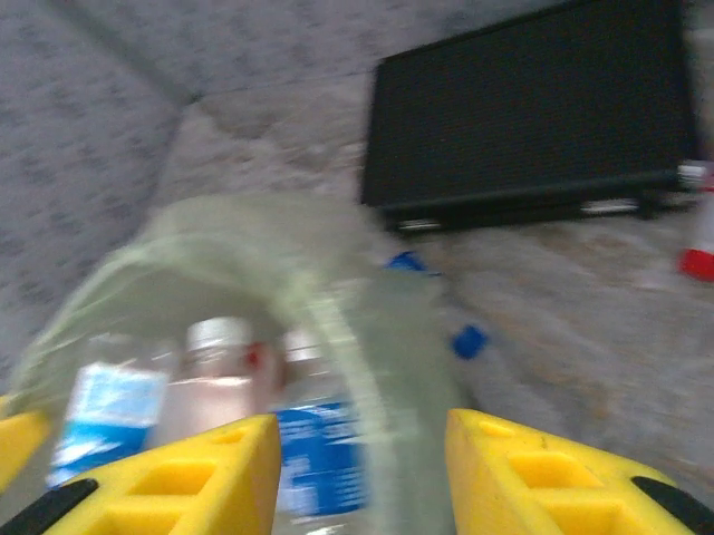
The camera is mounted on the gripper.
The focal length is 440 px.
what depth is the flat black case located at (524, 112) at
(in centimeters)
~39.6 centimeters
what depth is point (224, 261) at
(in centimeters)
~21.0 centimeters
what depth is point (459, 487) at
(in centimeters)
~8.4 centimeters
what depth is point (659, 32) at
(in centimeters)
~35.8 centimeters
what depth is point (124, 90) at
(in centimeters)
~74.0 centimeters
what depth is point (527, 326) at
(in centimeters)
~39.9 centimeters
